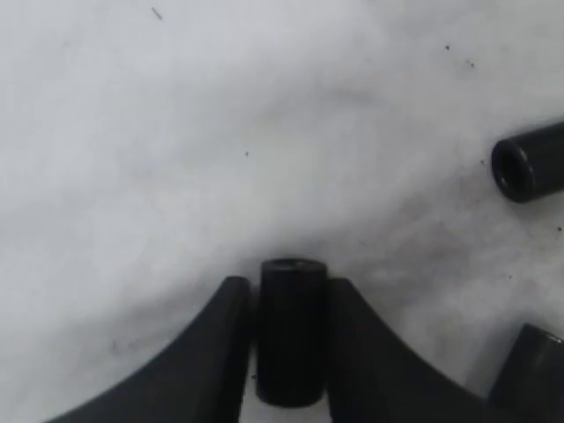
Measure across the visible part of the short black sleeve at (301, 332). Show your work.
Physical size ~ 1.7 cm
Edge pixels: (256, 331), (326, 334)
Size in the image = sqrt((326 - 256)**2 + (334 - 331)**2) = 70 px
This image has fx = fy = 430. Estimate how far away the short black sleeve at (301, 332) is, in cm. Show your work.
Depth = focal length * physical size / size in the image = 430 * 1.7 / 70 = 10.4 cm
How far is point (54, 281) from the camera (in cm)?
11.8
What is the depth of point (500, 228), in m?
0.119
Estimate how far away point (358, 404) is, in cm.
7.6
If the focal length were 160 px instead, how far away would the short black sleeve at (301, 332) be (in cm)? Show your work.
Depth = focal length * physical size / size in the image = 160 * 1.7 / 70 = 3.9 cm
